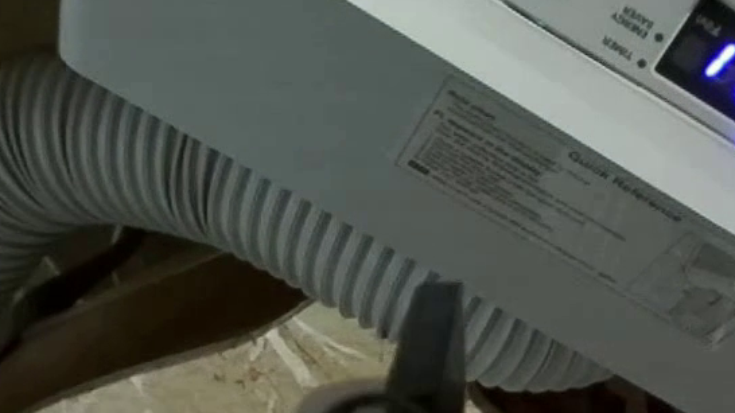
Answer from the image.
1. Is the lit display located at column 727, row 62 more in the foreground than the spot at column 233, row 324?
Yes
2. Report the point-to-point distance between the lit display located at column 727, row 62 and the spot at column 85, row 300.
95.6 cm
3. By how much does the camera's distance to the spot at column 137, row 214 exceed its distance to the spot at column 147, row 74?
28.2 cm
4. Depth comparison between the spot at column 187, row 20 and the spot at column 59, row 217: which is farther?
The spot at column 59, row 217
